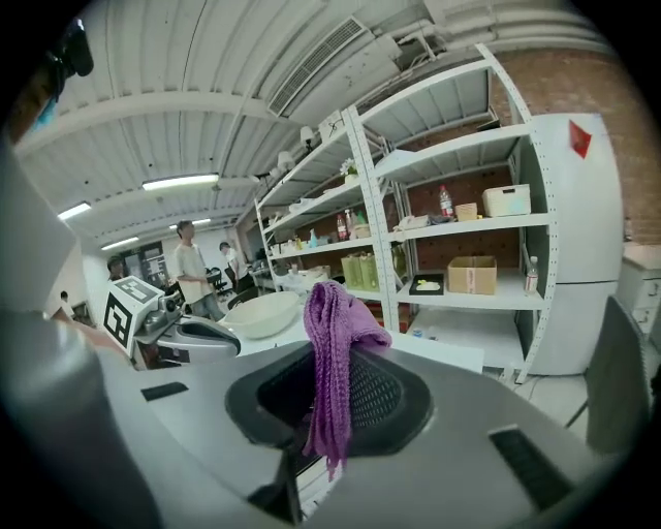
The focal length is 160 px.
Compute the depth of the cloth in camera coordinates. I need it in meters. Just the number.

0.087

